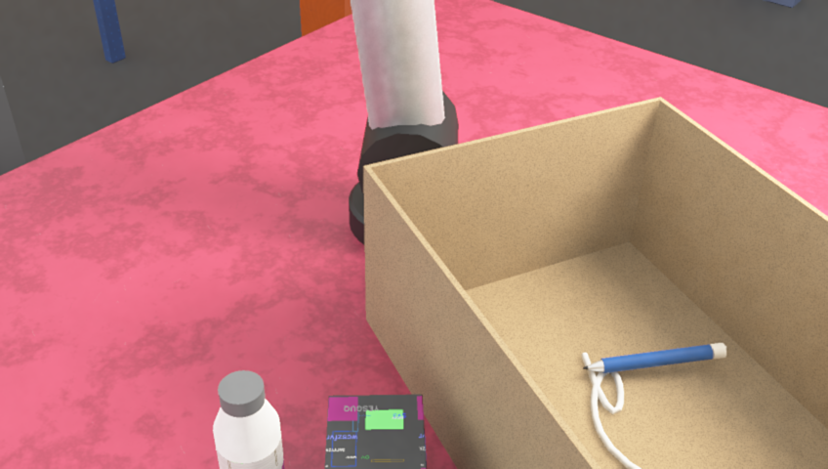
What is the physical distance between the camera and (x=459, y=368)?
2.057 ft

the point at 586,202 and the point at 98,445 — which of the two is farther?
the point at 586,202

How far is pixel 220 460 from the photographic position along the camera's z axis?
0.605 metres

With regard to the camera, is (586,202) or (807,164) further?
(807,164)

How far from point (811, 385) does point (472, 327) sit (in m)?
0.327

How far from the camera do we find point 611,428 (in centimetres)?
71.6

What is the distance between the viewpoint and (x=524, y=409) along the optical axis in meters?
0.541

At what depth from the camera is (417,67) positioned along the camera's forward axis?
0.791 m

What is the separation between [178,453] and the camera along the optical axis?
0.690 m

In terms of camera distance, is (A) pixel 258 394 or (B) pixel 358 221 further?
(B) pixel 358 221

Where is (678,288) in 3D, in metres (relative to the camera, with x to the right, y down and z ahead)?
(0.259, 0.053, 0.856)

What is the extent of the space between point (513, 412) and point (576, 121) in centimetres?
32.1

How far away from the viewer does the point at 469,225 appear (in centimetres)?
79.8

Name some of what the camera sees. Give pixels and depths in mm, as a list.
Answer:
- marker [659,358]: 750 mm

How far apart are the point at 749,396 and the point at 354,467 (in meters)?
0.362

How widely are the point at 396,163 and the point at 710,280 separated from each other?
1.045 feet

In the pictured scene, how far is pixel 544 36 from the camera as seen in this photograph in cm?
131.6

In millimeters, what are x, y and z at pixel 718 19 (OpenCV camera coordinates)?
(1015, -719, 2921)
